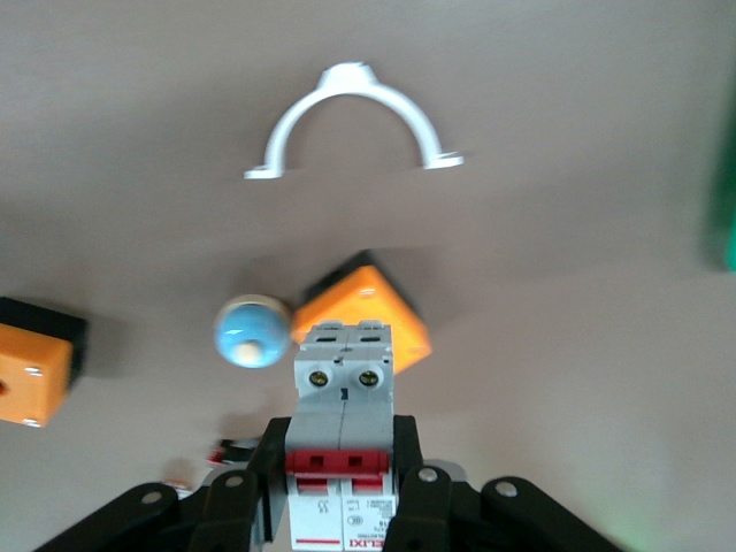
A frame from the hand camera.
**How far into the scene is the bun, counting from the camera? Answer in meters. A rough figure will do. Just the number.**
Bun not found

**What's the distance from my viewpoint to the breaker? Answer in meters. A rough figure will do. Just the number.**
0.16

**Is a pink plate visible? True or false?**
False

